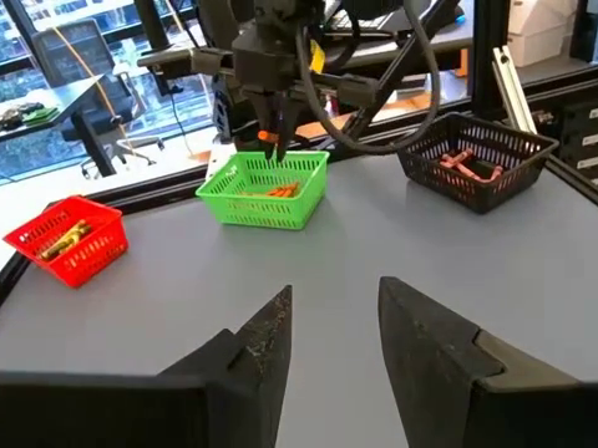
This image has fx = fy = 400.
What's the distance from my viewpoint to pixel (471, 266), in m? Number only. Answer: 0.397
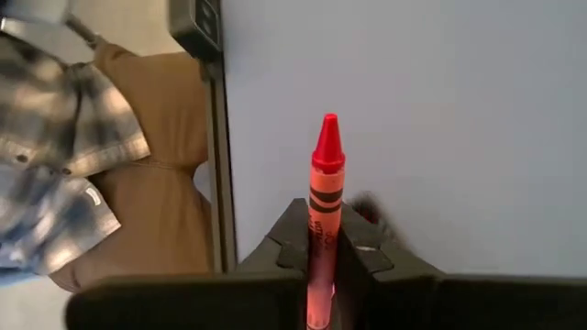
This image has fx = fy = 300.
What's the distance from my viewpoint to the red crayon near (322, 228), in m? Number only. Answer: 0.081
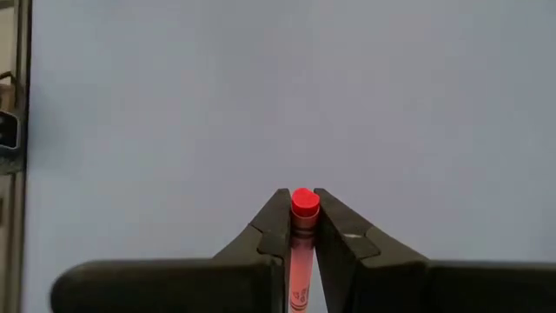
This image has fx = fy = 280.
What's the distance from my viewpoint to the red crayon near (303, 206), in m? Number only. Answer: 0.088
